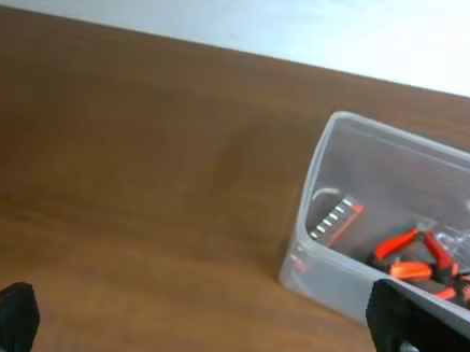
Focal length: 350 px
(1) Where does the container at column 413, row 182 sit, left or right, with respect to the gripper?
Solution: The container at column 413, row 182? right.
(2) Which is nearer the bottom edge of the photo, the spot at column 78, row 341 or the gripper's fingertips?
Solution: The spot at column 78, row 341 is nearer the bottom of the photo than the gripper's fingertips.
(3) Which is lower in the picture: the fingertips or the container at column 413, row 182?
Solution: In the picture, the fingertips appear lower than the container at column 413, row 182.
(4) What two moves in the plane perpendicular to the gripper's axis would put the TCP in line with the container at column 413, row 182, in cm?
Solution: Go 23.8 cm to the right and 10.9 cm down.
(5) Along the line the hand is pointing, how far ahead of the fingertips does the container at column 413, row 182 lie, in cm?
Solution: About 28.4 cm along the axis.
